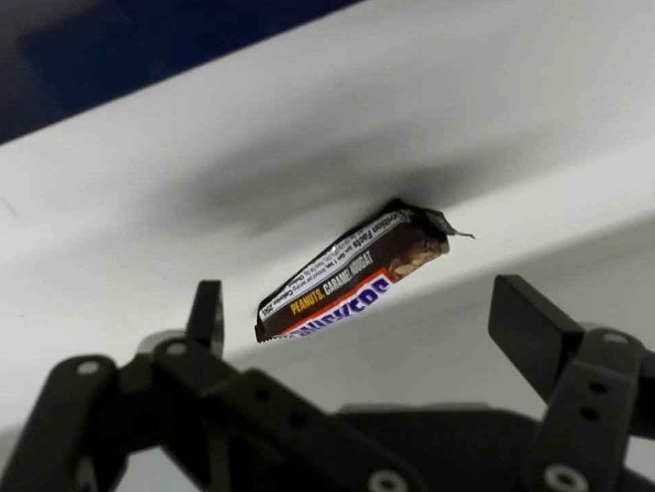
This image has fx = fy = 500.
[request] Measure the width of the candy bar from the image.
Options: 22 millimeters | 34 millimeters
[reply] 34 millimeters
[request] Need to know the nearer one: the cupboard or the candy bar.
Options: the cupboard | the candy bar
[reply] the cupboard
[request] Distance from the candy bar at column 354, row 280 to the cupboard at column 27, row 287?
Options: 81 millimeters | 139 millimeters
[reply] 139 millimeters
